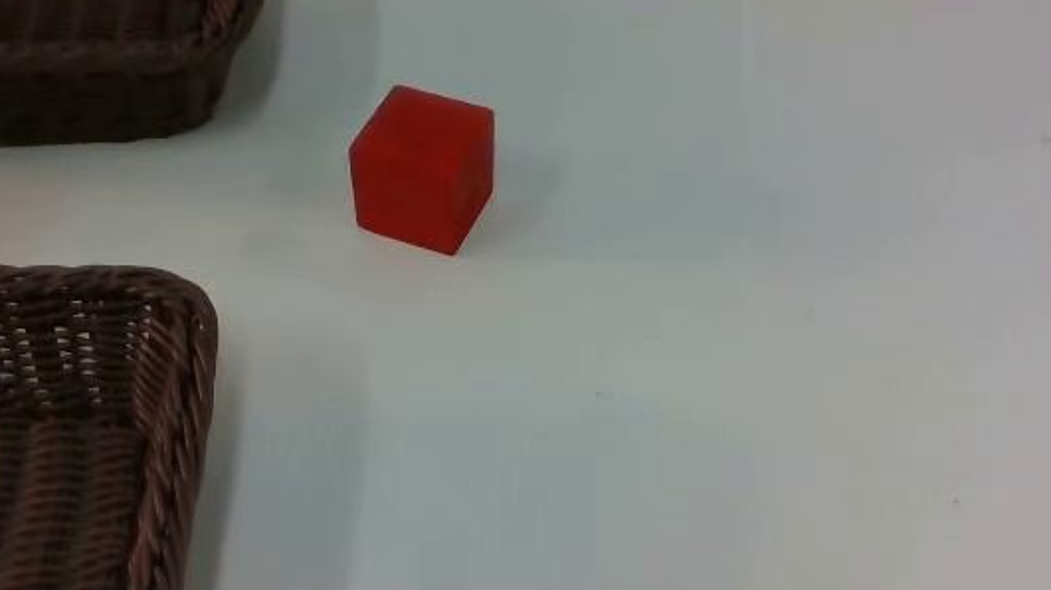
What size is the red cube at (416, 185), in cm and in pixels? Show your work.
Real size: about 6.5 cm
Edges: (402, 239), (440, 98)
Size in pixels = sqrt((440 - 402)^2 + (239 - 98)^2) = 146 px
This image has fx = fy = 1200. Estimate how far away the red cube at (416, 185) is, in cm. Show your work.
Distance = focal length * real size / size in pixels = 1200 * 6.5 / 146 = 53.4 cm
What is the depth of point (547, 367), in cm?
49.6
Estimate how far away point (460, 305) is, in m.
0.521
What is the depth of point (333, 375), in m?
0.499
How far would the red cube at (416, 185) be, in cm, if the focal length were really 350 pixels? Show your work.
Distance = focal length * real size / size in pixels = 350 * 6.5 / 146 = 15.6 cm
